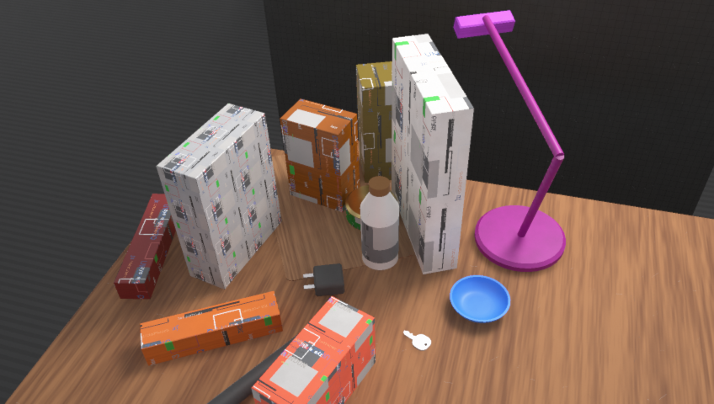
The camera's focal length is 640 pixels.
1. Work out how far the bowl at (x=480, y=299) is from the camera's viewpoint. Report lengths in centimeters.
91.6
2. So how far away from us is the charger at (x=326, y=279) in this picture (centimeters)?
92.3
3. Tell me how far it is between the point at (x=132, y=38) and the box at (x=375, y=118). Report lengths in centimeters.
229.1
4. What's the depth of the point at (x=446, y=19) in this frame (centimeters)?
129.3
